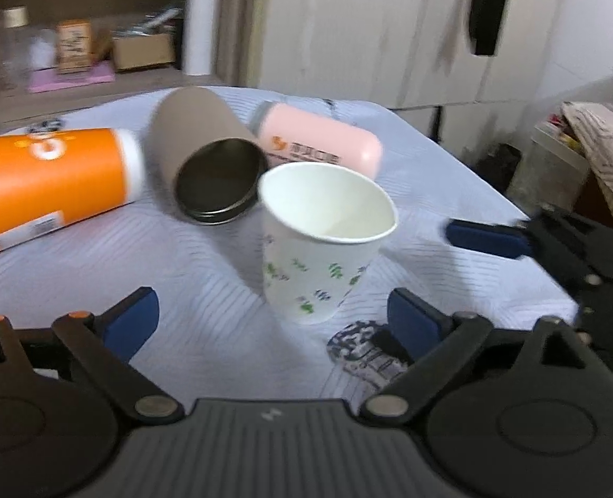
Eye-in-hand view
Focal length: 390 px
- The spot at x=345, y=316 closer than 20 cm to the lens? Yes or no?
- No
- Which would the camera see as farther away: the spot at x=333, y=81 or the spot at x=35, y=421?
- The spot at x=333, y=81
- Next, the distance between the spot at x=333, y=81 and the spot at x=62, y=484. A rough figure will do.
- Approximately 81 cm
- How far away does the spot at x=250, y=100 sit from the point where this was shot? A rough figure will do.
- Approximately 42 cm
